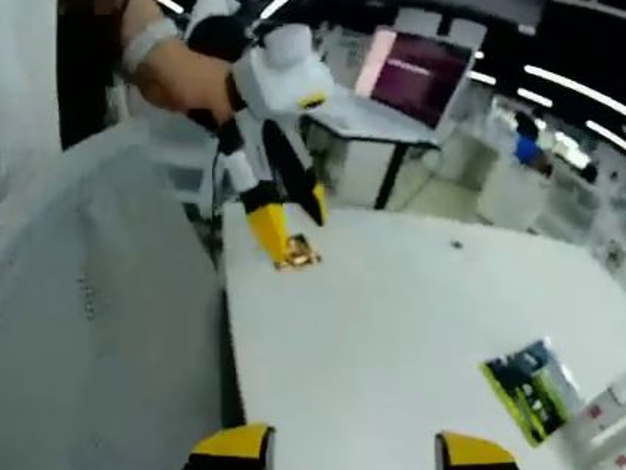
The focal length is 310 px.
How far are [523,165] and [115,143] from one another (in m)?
2.936

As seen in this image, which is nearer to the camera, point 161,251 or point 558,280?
point 161,251

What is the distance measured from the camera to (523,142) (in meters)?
2.381

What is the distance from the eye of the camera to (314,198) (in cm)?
31.1

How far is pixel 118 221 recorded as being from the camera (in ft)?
0.550

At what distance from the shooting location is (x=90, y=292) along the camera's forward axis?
130 mm

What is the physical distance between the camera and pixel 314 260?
1.264ft

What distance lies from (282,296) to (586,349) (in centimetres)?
50.3

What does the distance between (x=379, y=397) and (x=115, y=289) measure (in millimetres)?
222

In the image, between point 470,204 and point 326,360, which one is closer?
point 326,360

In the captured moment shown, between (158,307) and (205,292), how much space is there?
0.091m

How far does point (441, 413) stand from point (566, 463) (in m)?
0.174

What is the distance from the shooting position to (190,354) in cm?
21.6

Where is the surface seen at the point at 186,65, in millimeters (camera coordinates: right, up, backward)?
(-112, 151, -228)

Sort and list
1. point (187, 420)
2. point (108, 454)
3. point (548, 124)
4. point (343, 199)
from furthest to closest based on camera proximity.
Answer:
point (548, 124), point (343, 199), point (187, 420), point (108, 454)

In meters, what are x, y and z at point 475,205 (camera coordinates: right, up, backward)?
(1.725, 0.371, -3.052)

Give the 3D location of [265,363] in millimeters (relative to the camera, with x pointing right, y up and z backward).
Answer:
(-42, -108, -249)

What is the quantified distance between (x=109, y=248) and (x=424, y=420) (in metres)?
0.273

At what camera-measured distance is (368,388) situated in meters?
0.245

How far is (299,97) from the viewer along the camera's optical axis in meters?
0.243

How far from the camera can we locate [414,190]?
113.59 inches

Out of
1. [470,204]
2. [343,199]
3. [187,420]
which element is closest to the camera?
[187,420]

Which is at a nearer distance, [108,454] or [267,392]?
[108,454]
